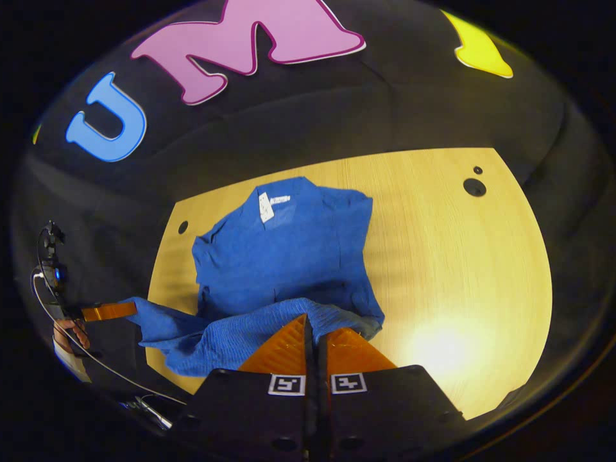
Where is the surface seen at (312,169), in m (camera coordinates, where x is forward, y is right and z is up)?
(0.528, 0.012, 0.186)

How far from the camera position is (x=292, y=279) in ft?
1.27

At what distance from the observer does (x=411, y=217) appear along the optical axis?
0.37 meters

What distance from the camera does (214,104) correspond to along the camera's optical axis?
0.31m

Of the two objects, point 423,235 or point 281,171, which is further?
point 281,171

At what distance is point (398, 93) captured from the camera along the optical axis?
278 mm

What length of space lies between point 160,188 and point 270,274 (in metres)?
0.56

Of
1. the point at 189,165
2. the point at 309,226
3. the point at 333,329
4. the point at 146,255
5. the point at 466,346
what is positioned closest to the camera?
the point at 333,329

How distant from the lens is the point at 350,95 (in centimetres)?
30.3

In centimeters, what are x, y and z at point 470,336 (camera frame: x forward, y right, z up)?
(22.3, 27.9, -20.4)

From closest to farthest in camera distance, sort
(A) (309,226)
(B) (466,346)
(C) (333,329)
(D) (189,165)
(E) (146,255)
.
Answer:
(C) (333,329), (B) (466,346), (A) (309,226), (D) (189,165), (E) (146,255)

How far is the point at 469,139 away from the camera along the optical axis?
1.160 feet

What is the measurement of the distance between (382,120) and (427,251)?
31.8 centimetres

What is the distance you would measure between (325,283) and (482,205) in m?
0.39

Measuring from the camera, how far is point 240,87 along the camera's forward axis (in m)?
0.28

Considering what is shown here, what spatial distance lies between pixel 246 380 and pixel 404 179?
19.00 inches

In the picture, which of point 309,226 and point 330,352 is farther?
point 309,226

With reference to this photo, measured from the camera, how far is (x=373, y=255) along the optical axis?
0.37m

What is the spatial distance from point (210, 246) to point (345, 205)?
0.37 m

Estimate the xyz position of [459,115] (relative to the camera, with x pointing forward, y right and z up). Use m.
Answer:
(0.287, 0.331, 0.294)

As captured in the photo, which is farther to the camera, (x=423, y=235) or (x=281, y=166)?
(x=281, y=166)

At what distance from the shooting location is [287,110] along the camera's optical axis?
347mm

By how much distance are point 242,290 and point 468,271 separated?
45.5cm
